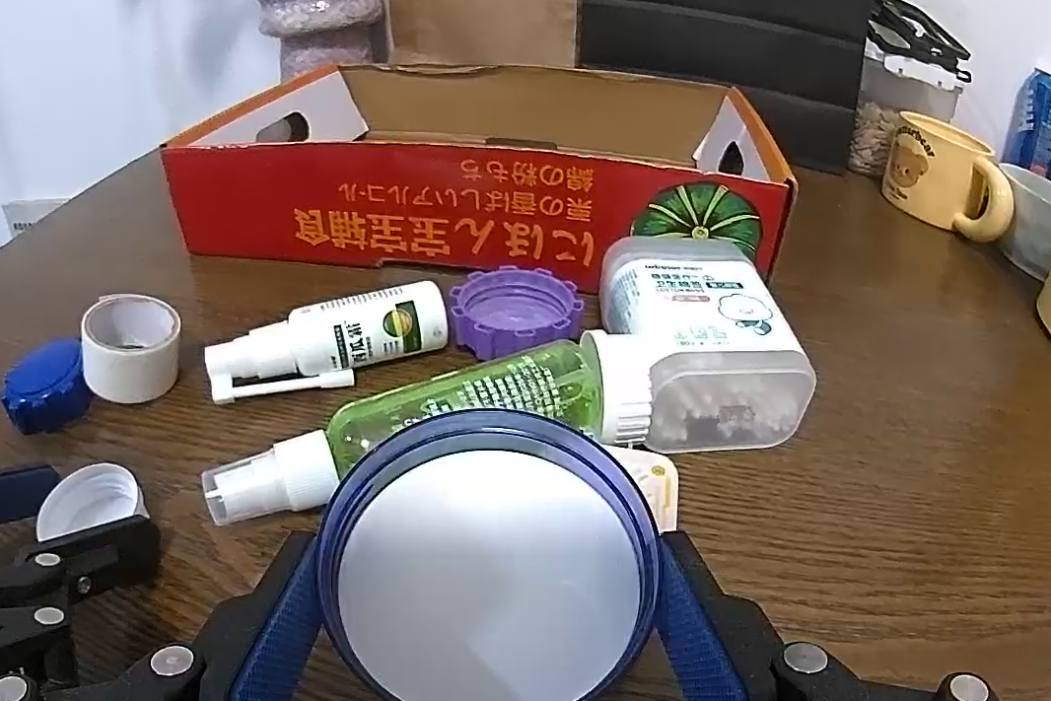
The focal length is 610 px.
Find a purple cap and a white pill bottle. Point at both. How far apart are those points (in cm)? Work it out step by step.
Purple cap: pixel (511, 309), depth ≈ 24.3 cm
White pill bottle: pixel (731, 375), depth ≈ 18.1 cm
Gap in the image plane ≈ 7.3 cm
Depth gap = 24.3 - 18.1 = 6.2 cm
Total distance = √(gap in the image plane² + depth gap²) = √(7.3² + 6.2²) = 9.6 cm
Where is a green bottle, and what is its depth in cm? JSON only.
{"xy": [594, 384], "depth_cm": 18.8}
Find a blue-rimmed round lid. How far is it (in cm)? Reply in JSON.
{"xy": [489, 548], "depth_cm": 11.8}
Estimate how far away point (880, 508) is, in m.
0.180
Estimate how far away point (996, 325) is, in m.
0.276
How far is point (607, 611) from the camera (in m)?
0.112
